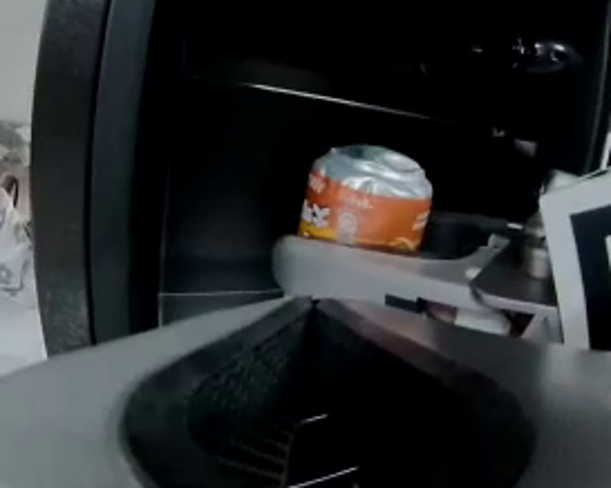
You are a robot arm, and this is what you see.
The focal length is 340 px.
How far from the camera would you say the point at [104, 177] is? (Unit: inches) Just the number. 4.0
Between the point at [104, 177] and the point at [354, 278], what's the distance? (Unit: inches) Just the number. 3.9
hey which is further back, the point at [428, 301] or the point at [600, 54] point at [600, 54]
